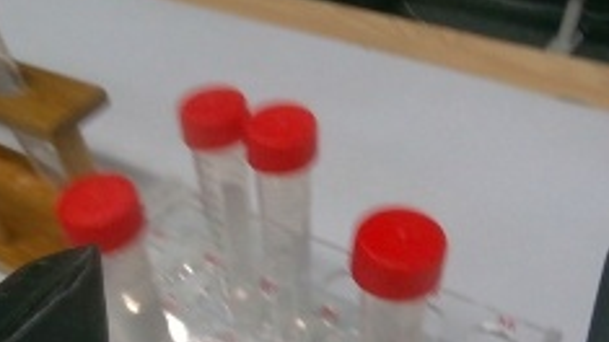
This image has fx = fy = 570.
**For someone standing in front of the camera and facing it, is the red cap at 397,252 to their right or left? Format: JSON**
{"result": "left"}

**With the least rotation, the arm should get the red cap at 397,252 off the edge of the image. Should the camera yaw left or right? Format: JSON**
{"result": "left"}

